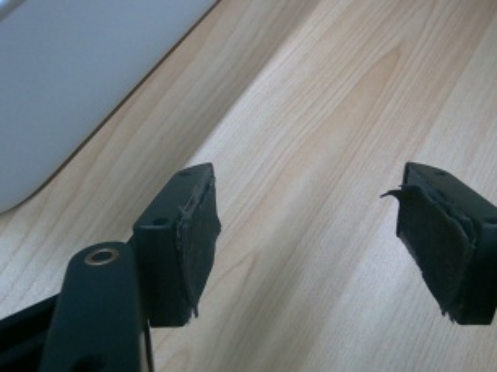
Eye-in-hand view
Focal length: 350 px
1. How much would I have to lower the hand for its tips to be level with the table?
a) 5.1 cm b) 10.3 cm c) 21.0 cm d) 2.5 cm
a
